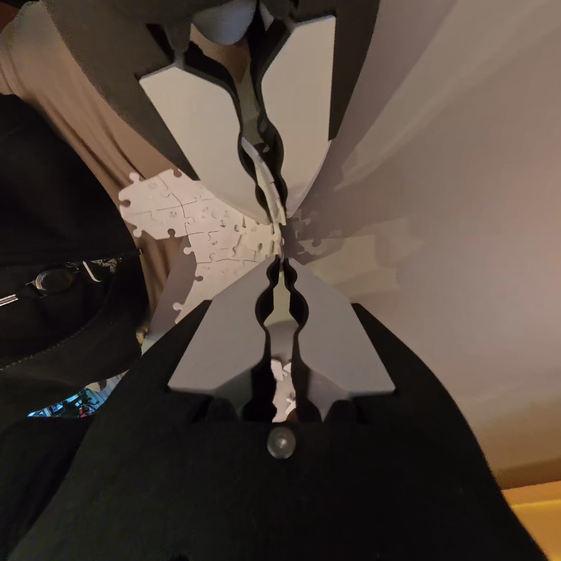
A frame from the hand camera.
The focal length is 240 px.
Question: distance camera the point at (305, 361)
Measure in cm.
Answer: 7.1 centimetres or so.

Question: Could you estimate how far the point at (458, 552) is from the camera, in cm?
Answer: Depth: 3.7 centimetres.

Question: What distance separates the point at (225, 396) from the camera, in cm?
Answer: Roughly 6.4 centimetres from the viewpoint.

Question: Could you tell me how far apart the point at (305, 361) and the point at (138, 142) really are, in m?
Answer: 0.284 metres or so.

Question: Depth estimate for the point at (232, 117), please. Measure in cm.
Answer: Depth: 8.8 centimetres.

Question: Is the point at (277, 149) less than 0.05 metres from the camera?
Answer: No

